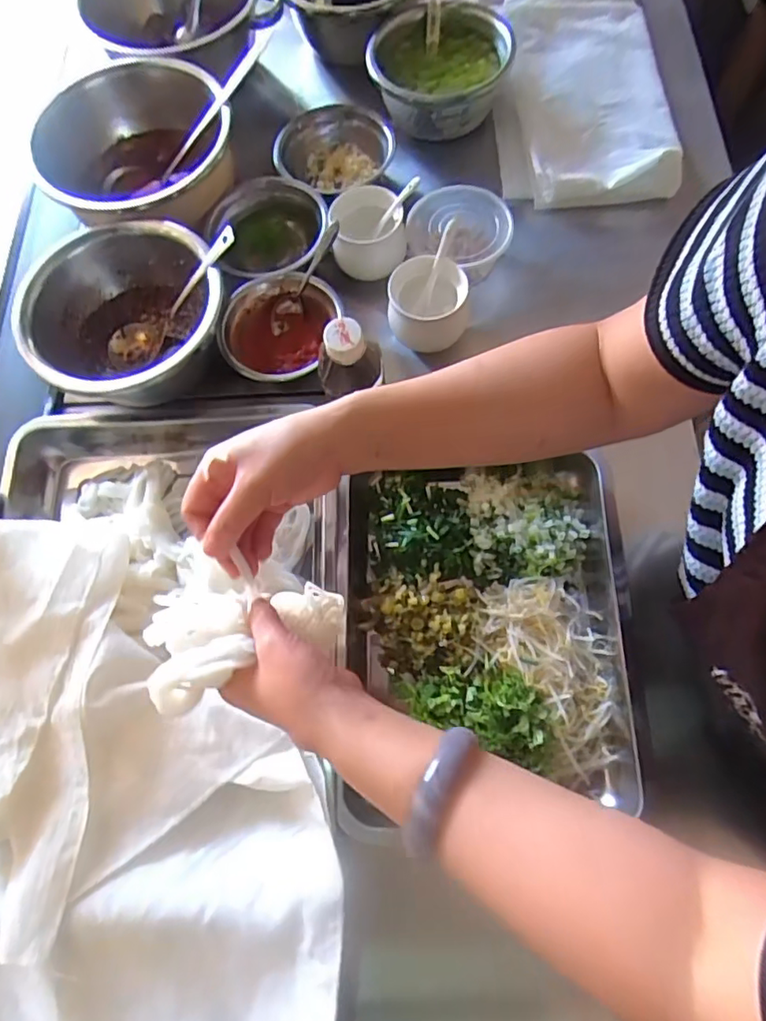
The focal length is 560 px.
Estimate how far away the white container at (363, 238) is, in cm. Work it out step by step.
Endpoints: (367, 185), (367, 282)
Actual size ≈ 11.2 cm
Size in the image = 282 − 185 = 97 px
Distance from the camera = focal length × actual size ÷ size in the image = 560 × 11.2 ÷ 97 = 64.7 cm
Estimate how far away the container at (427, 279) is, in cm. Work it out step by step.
Endpoints: (450, 220), (450, 347)
Actual size ≈ 13.3 cm
Size in the image = 347 − 220 = 127 px
Distance from the camera = focal length × actual size ÷ size in the image = 560 × 13.3 ÷ 127 = 58.6 cm
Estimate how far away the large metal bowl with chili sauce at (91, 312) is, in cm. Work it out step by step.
Endpoints: (11, 311), (221, 311)
Actual size ≈ 22.3 cm
Size in the image = 221 − 11 = 210 px
Distance from the camera = focal length × actual size ÷ size in the image = 560 × 22.3 ÷ 210 = 59.5 cm
